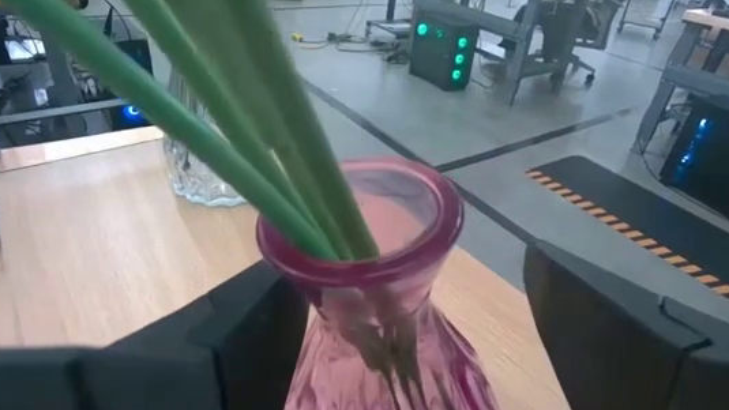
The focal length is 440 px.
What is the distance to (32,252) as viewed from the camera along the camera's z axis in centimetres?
22.5

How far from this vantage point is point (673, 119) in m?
2.65

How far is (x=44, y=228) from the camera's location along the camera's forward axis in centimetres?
24.1

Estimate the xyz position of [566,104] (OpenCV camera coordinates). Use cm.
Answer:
(152.5, -76.2, 325.6)

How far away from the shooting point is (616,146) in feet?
8.86

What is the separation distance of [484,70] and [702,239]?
2.05 metres

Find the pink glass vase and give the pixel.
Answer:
(363, 304)

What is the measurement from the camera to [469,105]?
10.214 ft

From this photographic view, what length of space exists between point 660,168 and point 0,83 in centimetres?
345.8

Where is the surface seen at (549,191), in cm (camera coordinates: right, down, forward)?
(94.2, -7.0, 221.3)

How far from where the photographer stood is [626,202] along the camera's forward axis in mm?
2163

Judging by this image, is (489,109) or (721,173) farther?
(489,109)

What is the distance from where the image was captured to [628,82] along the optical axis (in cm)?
374.9

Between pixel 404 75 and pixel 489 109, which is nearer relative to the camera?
pixel 489 109

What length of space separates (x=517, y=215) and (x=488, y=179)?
323 millimetres

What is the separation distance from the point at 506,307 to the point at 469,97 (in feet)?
10.56

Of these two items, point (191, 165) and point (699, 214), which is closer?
point (191, 165)

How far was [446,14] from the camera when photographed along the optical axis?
3.34 m
